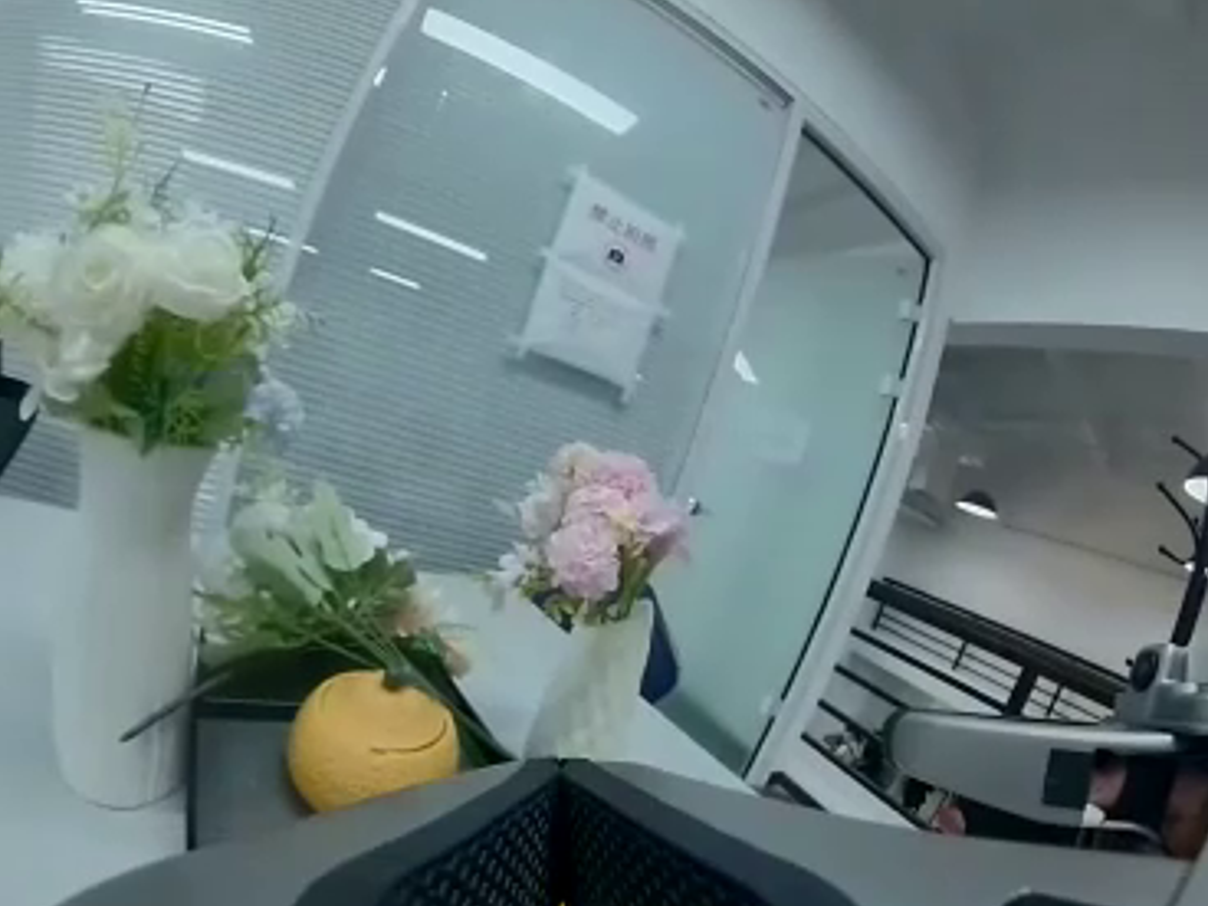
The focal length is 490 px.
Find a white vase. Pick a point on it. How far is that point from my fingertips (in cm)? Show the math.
Where the fingertips would meet: at (587, 745), depth ≈ 11.0 cm
White vase: at (582, 720), depth ≈ 33.5 cm
Forward = object depth - fingertip depth = 33.5 - 11.0 = 22.5 cm
Right of the fingertips ≈ 1.3 cm
Down from the fingertips ≈ 9.0 cm
Straight-line distance = √(forward² + right² + down²) = √(22.5² + 1.3² + 9.0²) = 24.3 cm
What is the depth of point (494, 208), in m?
1.038
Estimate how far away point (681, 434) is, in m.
1.379
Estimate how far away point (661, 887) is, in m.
0.071
